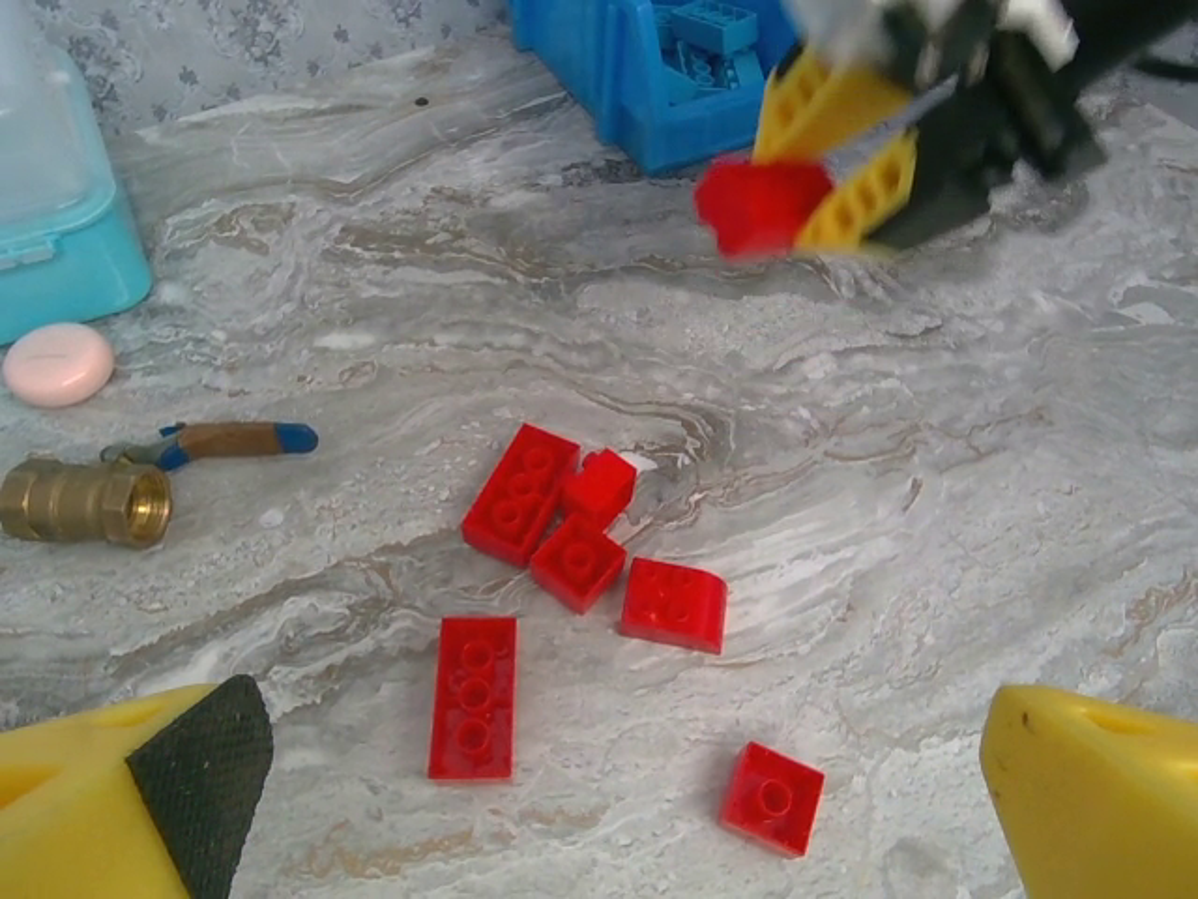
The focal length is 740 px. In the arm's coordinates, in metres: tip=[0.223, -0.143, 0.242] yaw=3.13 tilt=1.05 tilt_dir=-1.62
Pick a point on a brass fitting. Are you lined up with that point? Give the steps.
Brass fitting: at (57, 501)
Going straight down, the gripper lands at: (585, 880)
Error right in the image ~ -0.235 m
Error up in the image ~ 0.137 m
Image right, in the arm's axes = (cos(yaw), sin(yaw)) = (cos(3.13), sin(3.13)) = (-1.000, 0.012)
Image up, in the arm's axes = (-sin(yaw), cos(yaw)) = (-0.012, -1.000)
Move = error right * image right + error up * image up = -0.235 * (-1.000, 0.012) + 0.137 * (-0.012, -1.000) = (0.233, -0.140) m
Goal = tip + move = (0.223, -0.143) + (0.233, -0.140) = (0.456, -0.283) m
Length of the move = sqrt(0.233**2 + (-0.140)**2) = 0.272 m
Lined up (within 0.02 m)? 0.272 >= 0.02, so no
